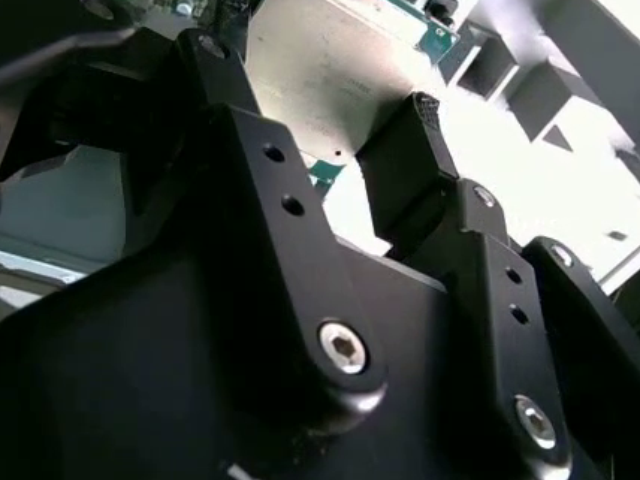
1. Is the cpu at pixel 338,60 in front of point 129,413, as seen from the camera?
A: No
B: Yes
A
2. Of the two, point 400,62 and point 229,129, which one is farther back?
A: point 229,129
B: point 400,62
B
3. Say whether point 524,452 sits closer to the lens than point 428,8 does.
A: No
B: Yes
B
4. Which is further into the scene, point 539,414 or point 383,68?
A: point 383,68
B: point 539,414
A
